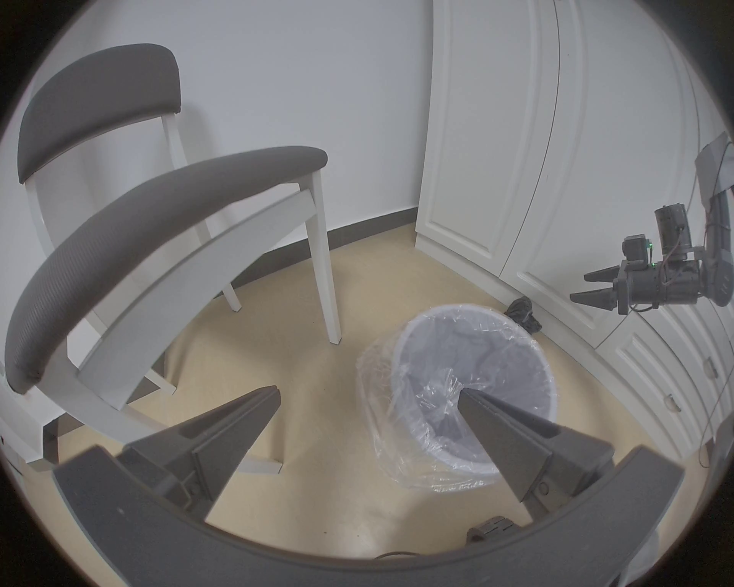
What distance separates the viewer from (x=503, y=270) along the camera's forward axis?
57.5cm

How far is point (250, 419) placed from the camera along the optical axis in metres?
0.067

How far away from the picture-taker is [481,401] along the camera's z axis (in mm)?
74

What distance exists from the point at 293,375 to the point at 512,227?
73.2 centimetres

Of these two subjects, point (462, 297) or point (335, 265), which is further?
point (335, 265)

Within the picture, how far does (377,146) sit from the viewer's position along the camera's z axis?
69.3 centimetres

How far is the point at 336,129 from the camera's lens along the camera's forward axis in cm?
56.6

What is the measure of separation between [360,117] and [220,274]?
78.7 centimetres

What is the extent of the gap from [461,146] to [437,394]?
2.255ft

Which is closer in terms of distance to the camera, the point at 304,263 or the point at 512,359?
the point at 512,359

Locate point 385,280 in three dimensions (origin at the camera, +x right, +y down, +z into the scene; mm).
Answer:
(65, -51, 714)

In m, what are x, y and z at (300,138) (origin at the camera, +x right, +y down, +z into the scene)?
(-0.219, -0.508, 0.518)

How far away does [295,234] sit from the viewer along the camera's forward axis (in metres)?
0.717

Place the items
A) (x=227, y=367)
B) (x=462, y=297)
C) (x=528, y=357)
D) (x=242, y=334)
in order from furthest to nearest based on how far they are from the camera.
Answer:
(x=462, y=297) → (x=242, y=334) → (x=227, y=367) → (x=528, y=357)

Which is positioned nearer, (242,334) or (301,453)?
(301,453)

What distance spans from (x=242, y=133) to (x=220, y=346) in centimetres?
62.8

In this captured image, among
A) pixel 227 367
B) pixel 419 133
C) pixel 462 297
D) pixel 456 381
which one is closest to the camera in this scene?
pixel 456 381

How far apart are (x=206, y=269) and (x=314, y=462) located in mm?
397

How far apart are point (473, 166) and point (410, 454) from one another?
0.713 meters

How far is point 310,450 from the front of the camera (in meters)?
0.324

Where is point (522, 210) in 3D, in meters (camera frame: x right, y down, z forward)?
(0.438, -0.238, 0.446)

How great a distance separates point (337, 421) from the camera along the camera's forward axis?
0.371m

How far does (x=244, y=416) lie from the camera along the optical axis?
2.50 inches
